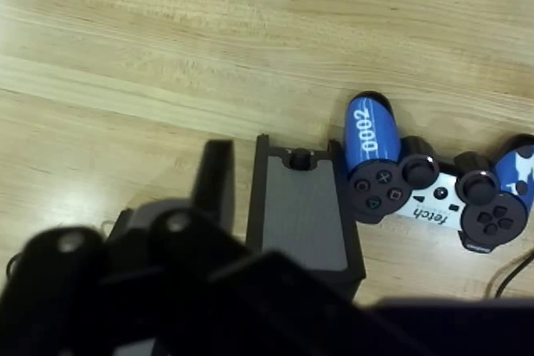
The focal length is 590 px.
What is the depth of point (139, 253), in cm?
11.1
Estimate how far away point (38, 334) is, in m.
0.084
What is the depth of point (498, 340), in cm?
8.7
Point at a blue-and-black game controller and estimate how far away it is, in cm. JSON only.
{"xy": [467, 194], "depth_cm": 41.6}
